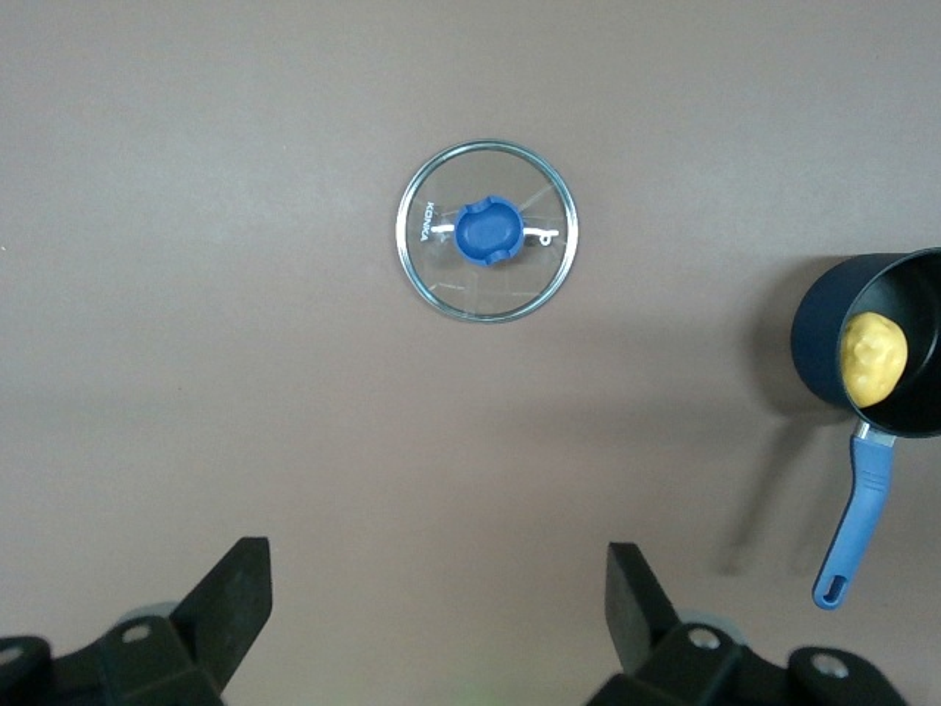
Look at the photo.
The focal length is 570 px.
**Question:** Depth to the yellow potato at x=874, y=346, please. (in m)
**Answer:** That's 0.516 m.

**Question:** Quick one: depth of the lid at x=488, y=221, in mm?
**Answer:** 501 mm or so.

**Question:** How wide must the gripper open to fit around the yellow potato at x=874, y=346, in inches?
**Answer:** I'd say 2.3 in.

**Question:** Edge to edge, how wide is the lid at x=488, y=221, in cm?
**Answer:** 17.3 cm or so.

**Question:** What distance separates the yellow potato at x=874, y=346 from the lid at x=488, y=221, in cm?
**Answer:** 36.9 cm or so.

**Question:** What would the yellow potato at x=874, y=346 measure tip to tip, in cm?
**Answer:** About 8.7 cm, I think.

